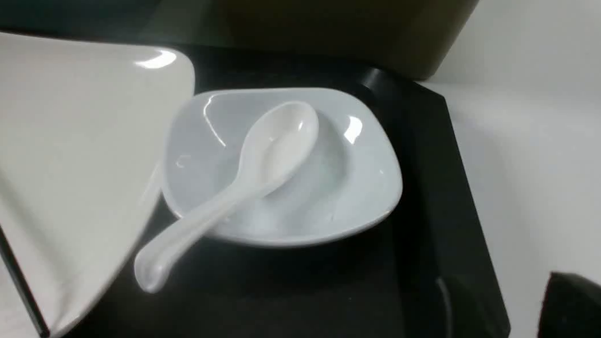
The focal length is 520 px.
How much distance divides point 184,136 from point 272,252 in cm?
8.8

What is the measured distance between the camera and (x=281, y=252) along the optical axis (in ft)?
0.894

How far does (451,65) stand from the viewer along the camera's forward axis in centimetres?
43.0

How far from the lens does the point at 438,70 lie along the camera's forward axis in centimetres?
42.3

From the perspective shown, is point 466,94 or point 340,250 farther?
point 466,94

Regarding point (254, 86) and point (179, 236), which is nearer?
point (179, 236)

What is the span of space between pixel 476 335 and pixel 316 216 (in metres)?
0.182

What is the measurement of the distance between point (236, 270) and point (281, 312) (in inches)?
1.30

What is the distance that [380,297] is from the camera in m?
0.255

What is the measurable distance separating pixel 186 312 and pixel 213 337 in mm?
19

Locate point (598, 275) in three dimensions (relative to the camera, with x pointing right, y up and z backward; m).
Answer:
(0.160, -0.057, -0.272)

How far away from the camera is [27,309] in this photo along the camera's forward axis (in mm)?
230

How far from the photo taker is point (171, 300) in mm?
248

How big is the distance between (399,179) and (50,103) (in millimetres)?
231

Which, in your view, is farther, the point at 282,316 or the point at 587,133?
the point at 587,133

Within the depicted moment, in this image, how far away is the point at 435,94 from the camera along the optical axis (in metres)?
0.339

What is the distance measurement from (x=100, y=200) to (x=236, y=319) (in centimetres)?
10.5

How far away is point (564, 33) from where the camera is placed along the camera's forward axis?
0.479 m

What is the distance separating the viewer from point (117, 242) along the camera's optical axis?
10.16 inches

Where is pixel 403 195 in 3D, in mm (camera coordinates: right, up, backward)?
(58, -15, -292)

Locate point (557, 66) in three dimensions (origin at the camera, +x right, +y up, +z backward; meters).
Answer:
(0.217, 0.087, -0.434)
